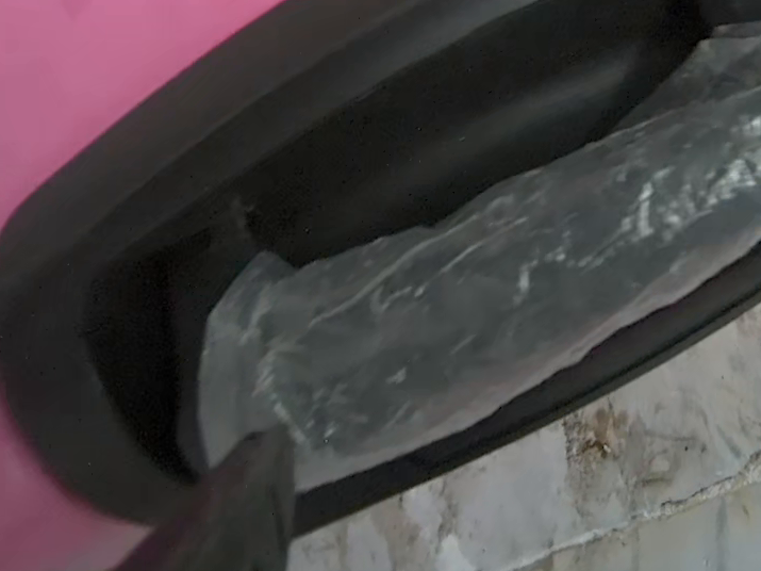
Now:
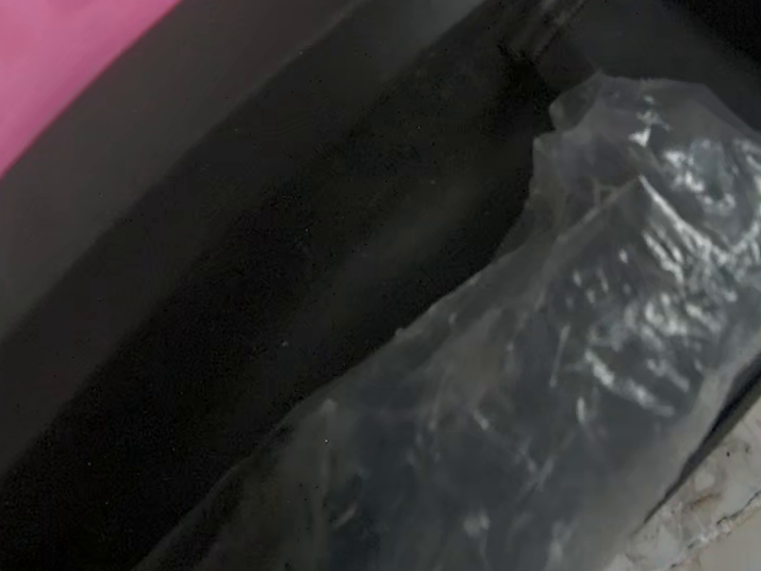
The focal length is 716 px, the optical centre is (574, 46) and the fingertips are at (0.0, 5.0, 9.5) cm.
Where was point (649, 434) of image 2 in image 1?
[753, 220]
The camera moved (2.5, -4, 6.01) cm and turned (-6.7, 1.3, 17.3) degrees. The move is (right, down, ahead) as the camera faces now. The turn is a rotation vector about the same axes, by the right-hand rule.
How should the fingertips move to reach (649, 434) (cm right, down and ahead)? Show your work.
Same point in image 1: (753, 220)
Lens distortion: small
Corrected for the turn = (753, 220) rotated by (6.7, -1.3, -17.3) degrees = (763, 77)
Shift in y = 77 - 434 = -357 px
Pixels from centre = 77 - 46 = 31 px
Depth = (focal length * move down - pixels from centre * move ahead) / shift = (716 * (-4) - 31 * 6.01) / (-357) = (-2864 - 186.31) / (-357) = -3050.31 / (-357) = 8.5 cm
Right of the camera: about 0.9 cm
Down from the camera: about 4.3 cm
Offset = (right, down, depth) - fingertips = (0.9, 4.3, 8.5) - (0.0, 5.0, 9.5) = (0.9, -0.7, -1.0) cm
Is that point where the fingertips would close? maybe
